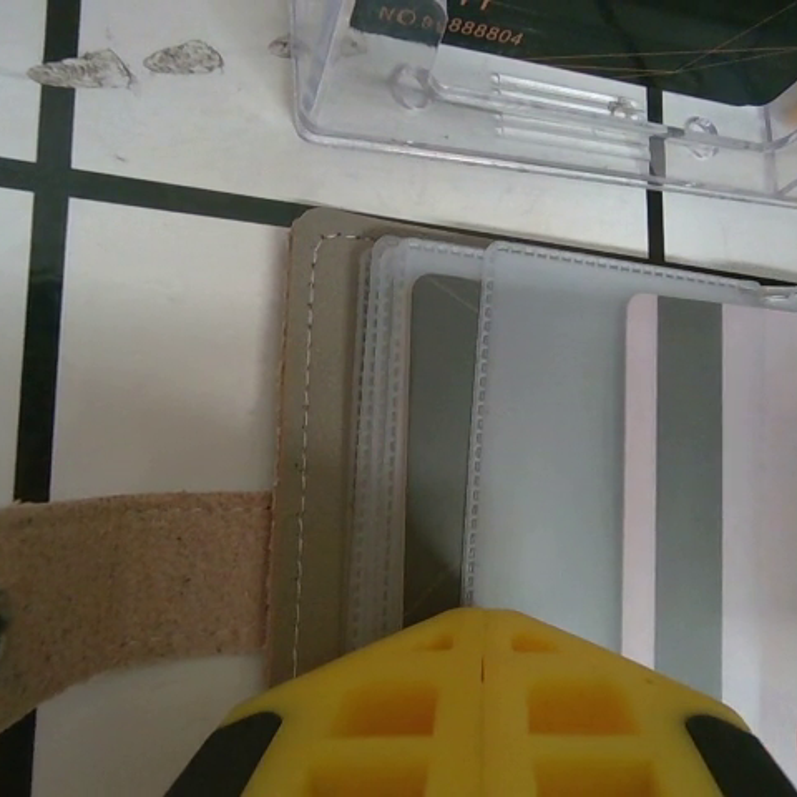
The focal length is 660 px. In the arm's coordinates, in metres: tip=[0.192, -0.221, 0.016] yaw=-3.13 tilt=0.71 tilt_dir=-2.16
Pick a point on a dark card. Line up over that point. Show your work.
Dark card: at (743, 42)
Going straight down, the gripper lands at: (454, 626)
Offset right in the picture ≈ 0.049 m
Offset up in the picture ≈ 0.101 m
Picture right, in the arm's axes = (cos(yaw), sin(yaw)) = (cos(-3.13), sin(-3.13)) = (-1.000, -0.012)
Picture up, in the arm's axes = (-sin(yaw), cos(yaw)) = (0.012, -1.000)
Move = offset right · picture right + offset up · picture up = 0.049 · (-1.000, -0.012) + 0.101 · (0.012, -1.000) = (-0.048, -0.102) m
New position = tip + move = (0.192, -0.221) + (-0.048, -0.102) = (0.144, -0.323) m
Distance to move = √((-0.048)² + (-0.102)²) = 0.113 m
Lined up before moving (within 0.02 m)? 0.113 ≥ 0.02, so no
